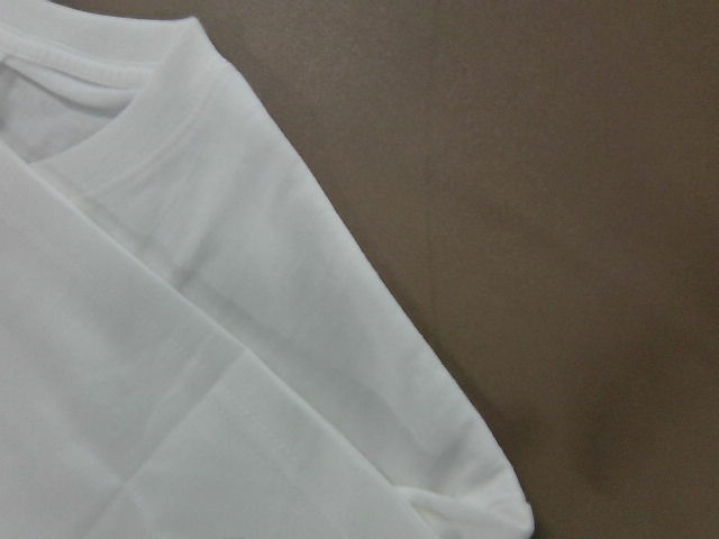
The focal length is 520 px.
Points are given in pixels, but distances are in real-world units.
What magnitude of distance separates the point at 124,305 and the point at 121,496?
6.7 cm

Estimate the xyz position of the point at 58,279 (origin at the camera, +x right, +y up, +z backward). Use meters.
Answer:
(-0.114, -0.004, -0.195)

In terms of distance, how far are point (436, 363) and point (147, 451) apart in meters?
0.106

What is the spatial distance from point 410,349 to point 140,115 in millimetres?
132

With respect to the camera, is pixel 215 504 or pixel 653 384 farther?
pixel 215 504

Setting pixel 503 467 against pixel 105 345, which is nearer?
pixel 503 467

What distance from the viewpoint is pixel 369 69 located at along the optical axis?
180mm

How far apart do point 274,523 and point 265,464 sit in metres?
0.019

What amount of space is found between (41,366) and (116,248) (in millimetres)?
53

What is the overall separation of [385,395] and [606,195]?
0.307 ft

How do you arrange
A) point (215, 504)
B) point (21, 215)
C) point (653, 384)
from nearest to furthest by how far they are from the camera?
1. point (653, 384)
2. point (215, 504)
3. point (21, 215)

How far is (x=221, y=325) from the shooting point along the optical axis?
7.16 inches

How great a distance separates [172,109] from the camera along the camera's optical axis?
0.192 m

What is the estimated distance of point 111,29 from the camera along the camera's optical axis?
0.200m

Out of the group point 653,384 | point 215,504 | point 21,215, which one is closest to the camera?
point 653,384

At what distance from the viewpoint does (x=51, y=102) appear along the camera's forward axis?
0.665 ft

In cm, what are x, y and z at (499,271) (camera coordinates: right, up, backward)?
(4.4, -0.1, -16.6)

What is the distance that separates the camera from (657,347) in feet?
0.509

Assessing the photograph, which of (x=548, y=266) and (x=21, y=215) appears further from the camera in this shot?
(x=21, y=215)

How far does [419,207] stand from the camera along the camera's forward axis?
0.173 metres

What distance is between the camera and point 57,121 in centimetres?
20.1

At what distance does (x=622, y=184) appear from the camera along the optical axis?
16.1 cm

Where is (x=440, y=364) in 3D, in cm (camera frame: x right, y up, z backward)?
(2.6, -3.1, -16.6)
